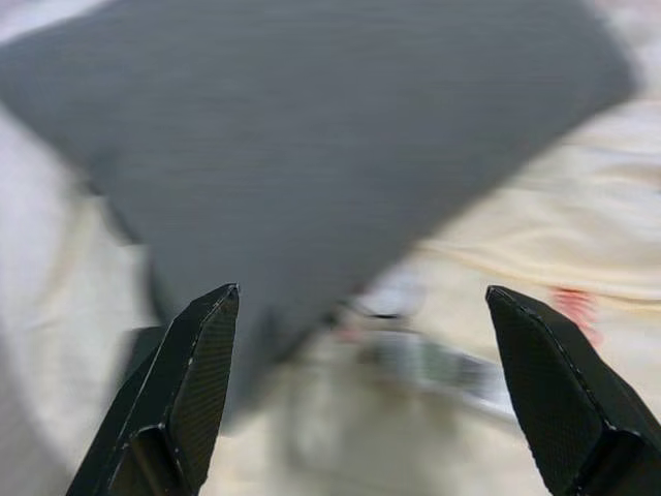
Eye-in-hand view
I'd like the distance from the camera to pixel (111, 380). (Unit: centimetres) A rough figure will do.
roughly 24 centimetres
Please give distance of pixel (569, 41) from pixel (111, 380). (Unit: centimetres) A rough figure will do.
roughly 34 centimetres
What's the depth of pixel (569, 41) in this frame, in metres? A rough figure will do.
roughly 0.26 metres
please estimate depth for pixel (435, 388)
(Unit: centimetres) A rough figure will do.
roughly 23 centimetres
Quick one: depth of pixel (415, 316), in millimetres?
roughly 240 millimetres
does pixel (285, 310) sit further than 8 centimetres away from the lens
yes
